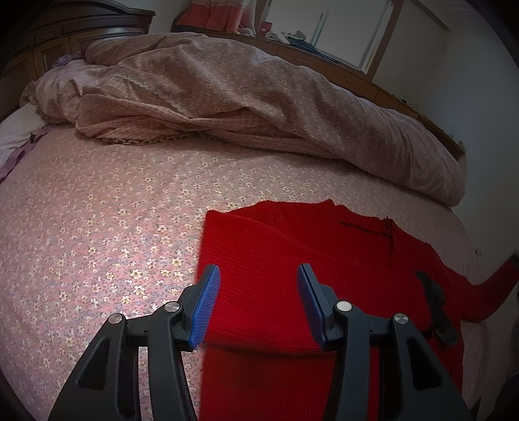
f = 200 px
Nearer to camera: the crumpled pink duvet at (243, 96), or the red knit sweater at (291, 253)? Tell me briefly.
The red knit sweater, I think.
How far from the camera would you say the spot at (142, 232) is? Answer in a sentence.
The spot at (142, 232) sits about 20.8 centimeters away.
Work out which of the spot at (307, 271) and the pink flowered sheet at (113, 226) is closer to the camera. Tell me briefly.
the spot at (307, 271)
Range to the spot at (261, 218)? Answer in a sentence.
It's about 24.9 centimeters away.
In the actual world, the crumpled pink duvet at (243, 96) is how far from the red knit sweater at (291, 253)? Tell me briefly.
Roughly 26.8 centimeters.
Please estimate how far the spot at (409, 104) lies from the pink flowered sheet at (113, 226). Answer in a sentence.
My estimate is 273.2 centimeters.
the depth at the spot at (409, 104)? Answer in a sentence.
That's 156.5 centimeters.
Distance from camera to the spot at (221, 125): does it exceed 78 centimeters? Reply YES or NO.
NO
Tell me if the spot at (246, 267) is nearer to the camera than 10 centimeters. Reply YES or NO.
NO
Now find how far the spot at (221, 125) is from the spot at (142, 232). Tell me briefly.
About 22.2 centimeters apart.
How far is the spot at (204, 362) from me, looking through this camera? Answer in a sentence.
That's 12.8 centimeters.
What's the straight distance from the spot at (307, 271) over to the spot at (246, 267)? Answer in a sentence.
The distance is about 9.4 centimeters.
